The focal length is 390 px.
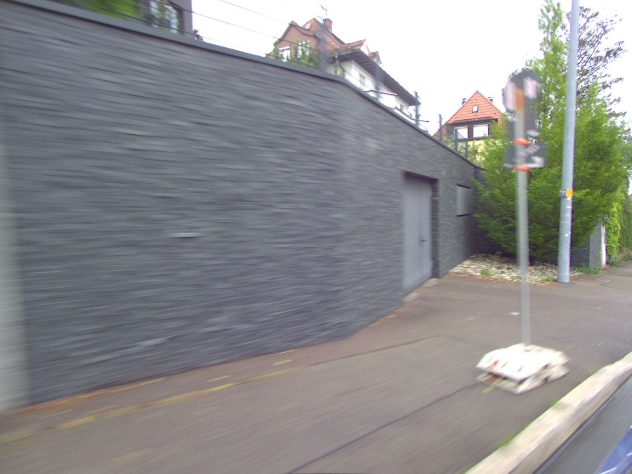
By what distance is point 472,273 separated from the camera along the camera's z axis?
32.6 feet

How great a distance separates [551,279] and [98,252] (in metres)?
10.5

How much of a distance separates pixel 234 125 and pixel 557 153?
36.8 feet

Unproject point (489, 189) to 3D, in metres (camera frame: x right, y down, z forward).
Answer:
(5.31, -1.39, 11.82)

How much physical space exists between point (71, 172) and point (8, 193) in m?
0.41

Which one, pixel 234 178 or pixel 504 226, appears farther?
pixel 504 226

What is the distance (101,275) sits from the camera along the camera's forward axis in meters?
3.12

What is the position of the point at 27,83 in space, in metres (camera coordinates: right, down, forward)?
(-2.01, -1.03, 2.80)

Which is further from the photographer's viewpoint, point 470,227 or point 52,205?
point 470,227

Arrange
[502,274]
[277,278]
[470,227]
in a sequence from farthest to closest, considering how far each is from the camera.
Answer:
[470,227] → [502,274] → [277,278]

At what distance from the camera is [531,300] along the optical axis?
7.35 m

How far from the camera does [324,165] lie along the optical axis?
4.38 m

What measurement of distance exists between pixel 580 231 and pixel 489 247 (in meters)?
3.88

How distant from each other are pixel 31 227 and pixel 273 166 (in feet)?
6.76

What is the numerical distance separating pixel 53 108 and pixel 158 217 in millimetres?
1049

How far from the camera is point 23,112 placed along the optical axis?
279 centimetres

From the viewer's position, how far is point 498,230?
11934mm

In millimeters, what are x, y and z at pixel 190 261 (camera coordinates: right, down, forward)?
(-1108, 211, 3524)

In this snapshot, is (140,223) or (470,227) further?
(470,227)

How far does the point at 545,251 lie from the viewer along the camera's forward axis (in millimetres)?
13829

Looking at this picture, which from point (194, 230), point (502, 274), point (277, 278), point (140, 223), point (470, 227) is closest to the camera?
point (140, 223)

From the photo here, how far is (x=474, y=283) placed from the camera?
896 cm

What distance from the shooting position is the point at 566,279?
10.2m
